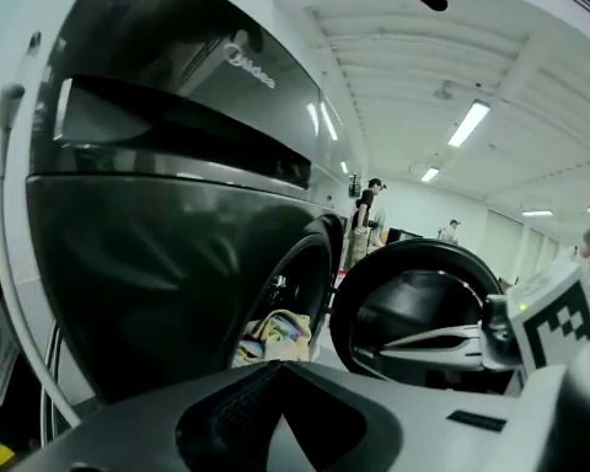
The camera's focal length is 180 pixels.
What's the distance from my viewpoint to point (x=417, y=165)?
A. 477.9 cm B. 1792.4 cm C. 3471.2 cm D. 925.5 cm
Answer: A.
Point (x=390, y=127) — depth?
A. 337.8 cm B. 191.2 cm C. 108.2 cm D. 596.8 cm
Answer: A.
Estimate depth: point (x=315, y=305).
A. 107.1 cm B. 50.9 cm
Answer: B.
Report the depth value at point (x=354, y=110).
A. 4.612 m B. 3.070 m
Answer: B.
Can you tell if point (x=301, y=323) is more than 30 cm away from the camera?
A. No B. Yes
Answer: B.
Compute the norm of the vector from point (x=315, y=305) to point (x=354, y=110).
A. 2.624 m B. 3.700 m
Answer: B.
